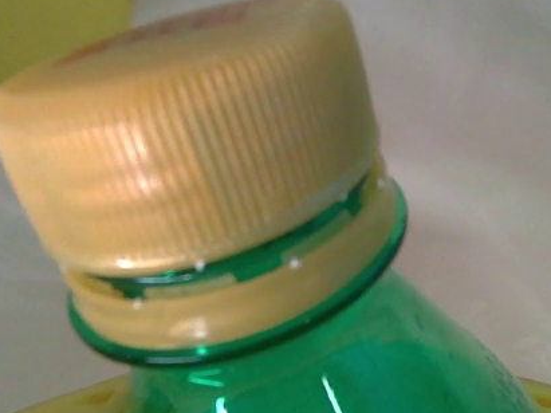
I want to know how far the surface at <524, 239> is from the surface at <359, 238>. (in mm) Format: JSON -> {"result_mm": 298}
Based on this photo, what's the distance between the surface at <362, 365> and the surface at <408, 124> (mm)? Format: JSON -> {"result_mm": 314}
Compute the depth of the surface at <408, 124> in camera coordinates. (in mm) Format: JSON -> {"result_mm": 355}
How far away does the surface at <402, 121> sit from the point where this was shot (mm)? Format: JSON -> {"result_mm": 356}
